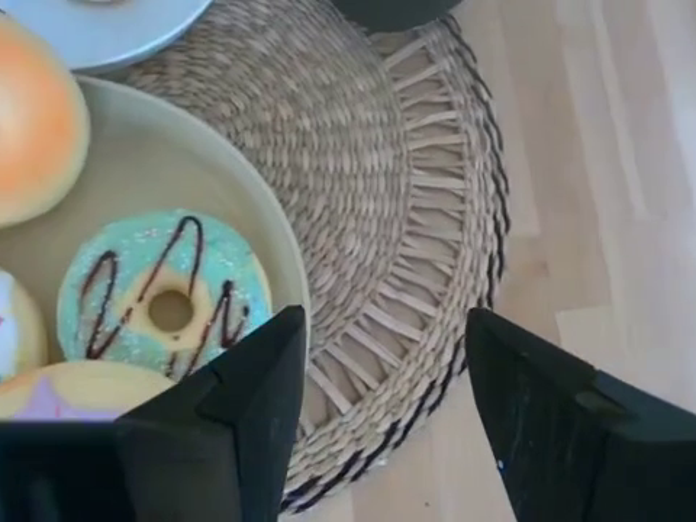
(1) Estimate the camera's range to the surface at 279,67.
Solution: Around 25.3 cm.
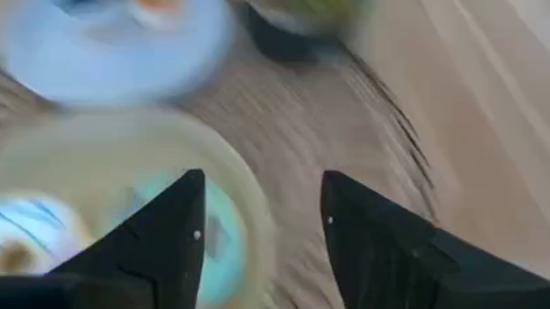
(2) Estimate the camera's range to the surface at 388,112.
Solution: Around 35.8 cm.
